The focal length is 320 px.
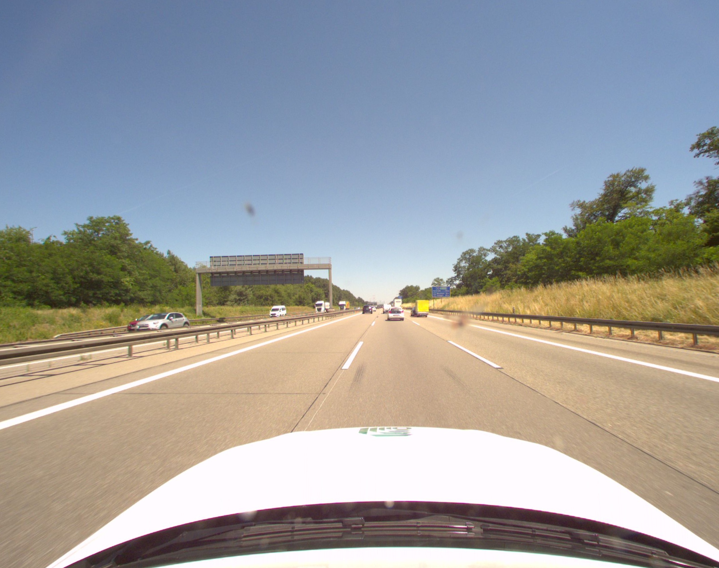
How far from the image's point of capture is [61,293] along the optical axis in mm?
37046

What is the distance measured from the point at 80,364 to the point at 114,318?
2996 cm

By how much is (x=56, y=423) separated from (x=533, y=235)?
8323 cm

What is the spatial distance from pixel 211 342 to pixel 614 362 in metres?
14.1

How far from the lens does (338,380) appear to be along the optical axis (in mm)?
6399

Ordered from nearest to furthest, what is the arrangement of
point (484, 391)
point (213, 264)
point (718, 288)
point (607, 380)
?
point (484, 391), point (607, 380), point (718, 288), point (213, 264)

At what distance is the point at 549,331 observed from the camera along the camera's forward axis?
17021 mm

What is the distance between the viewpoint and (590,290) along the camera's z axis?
2020cm

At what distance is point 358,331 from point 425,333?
389 centimetres

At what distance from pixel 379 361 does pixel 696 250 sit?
96.4 feet

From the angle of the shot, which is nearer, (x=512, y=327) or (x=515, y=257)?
(x=512, y=327)

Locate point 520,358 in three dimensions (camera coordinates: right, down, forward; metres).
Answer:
(4.46, 2.03, 8.57)

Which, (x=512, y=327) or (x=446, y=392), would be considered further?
(x=512, y=327)

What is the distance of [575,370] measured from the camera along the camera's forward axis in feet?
22.3

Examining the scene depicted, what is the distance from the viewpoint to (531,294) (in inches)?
1192

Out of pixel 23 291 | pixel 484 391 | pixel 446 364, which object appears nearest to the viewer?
pixel 484 391

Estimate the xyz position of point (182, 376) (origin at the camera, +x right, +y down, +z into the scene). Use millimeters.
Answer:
(-3756, 1972, 7121)

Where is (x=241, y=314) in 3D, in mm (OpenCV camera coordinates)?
(-22949, 6093, 65086)

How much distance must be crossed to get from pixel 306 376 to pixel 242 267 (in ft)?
150

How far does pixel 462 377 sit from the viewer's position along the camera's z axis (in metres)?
6.46

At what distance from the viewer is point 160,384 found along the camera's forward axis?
20.5 feet

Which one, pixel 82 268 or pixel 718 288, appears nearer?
pixel 718 288

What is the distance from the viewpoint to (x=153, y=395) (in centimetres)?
565
